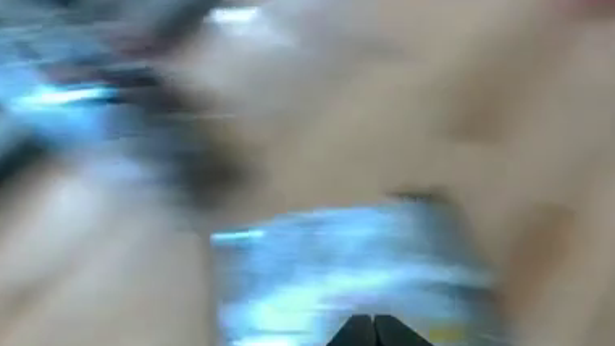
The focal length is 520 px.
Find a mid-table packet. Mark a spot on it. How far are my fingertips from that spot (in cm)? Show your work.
Where the fingertips would meet: pixel (378, 341), depth ≈ 11.0 cm
Mid-table packet: pixel (351, 285), depth ≈ 28.6 cm
Ahead = object depth - fingertip depth = 28.6 - 11.0 = 17.6 cm
Right of the fingertips ≈ 0.2 cm
Down from the fingertips ≈ 0.0 cm
Total distance = √(ahead² + right² + down²) = √(17.6² + 0.2² + 0.0²) = 17.6 cm
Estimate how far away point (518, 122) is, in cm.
38.3
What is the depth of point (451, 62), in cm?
42.0
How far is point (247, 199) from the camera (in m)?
0.364
